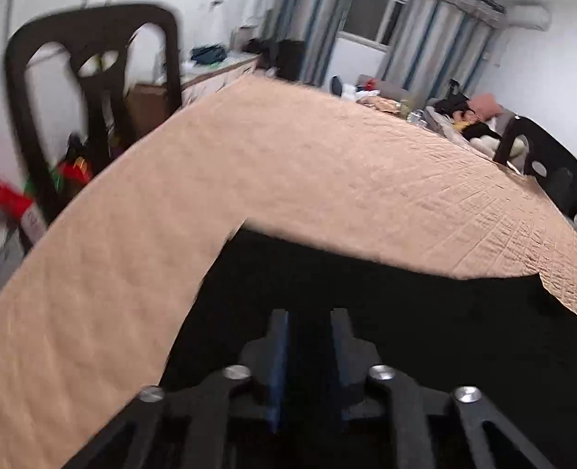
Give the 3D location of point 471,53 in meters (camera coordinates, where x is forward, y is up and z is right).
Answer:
(2.955, 2.737, 2.641)

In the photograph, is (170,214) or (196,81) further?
(196,81)

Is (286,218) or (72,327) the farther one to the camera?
(286,218)

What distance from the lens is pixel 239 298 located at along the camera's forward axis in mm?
170

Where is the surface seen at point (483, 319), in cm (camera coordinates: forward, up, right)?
(19.3, -7.1, 16.3)

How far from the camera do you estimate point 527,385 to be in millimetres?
149

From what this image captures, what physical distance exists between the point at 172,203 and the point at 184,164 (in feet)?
0.21

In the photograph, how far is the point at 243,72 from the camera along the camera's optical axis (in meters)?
2.42

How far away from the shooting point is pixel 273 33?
343.9cm

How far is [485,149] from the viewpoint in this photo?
6.777ft

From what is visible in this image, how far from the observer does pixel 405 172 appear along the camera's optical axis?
0.37m

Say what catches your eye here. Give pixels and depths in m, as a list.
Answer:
- dark chair [93, 80]: 0.350 m
- peach quilted cloth [311, 164]: 0.320 m

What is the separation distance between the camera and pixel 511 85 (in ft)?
8.05

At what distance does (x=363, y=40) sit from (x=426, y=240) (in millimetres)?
4278

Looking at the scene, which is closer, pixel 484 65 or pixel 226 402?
pixel 226 402

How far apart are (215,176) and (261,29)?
4.26 meters

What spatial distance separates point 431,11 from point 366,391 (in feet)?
15.23

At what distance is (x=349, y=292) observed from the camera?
0.622ft
